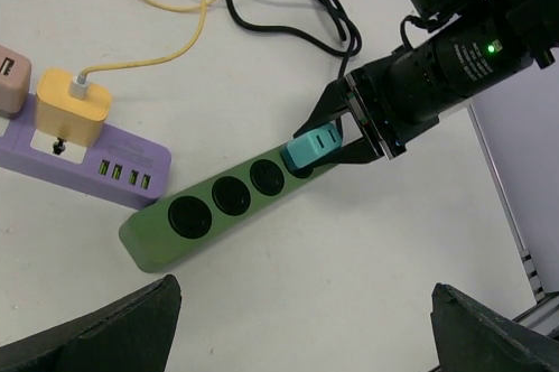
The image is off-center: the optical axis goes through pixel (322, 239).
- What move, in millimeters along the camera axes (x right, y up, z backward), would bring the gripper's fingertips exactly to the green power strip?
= [-119, 22, -195]
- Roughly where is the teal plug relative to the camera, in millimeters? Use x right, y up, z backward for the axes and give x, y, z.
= [-11, 84, -402]
